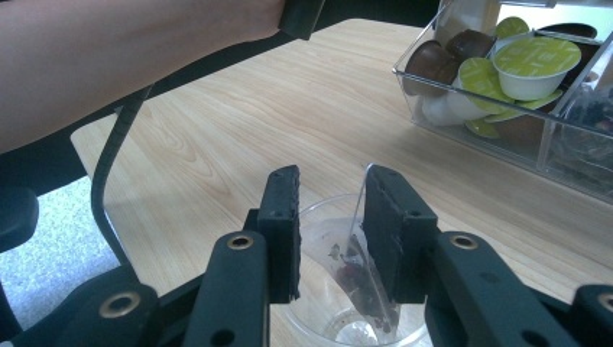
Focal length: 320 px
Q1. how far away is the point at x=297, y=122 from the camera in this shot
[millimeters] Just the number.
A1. 389

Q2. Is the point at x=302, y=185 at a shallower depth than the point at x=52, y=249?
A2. yes

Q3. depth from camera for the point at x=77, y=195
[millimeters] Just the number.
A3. 1373

